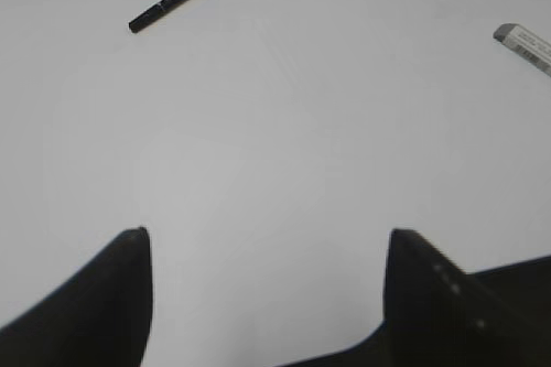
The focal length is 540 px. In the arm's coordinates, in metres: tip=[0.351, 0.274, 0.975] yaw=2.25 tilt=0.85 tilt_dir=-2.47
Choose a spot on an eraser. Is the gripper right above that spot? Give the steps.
Eraser: pixel (539, 53)
Going straight down, the gripper lands at: (255, 350)
Gap right in the image ≈ 0.201 m
Gap up in the image ≈ 0.199 m
Image right, in the arm's axes = (cos(yaw), sin(yaw)) = (cos(2.25), sin(2.25)) = (-0.628, 0.778)
Image up, in the arm's axes = (-sin(yaw), cos(yaw)) = (-0.778, -0.628)
Move = gap right × image right + gap up × image up = 0.201 × (-0.628, 0.778) + 0.199 × (-0.778, -0.628) = (-0.281, 0.031) m
Target = tip + move = (0.351, 0.274) + (-0.281, 0.031) = (0.070, 0.305) m
Distance to move = √((-0.281)² + 0.031²) = 0.283 m
Lined up (within 0.02 m)? 0.283 ≥ 0.02, so no
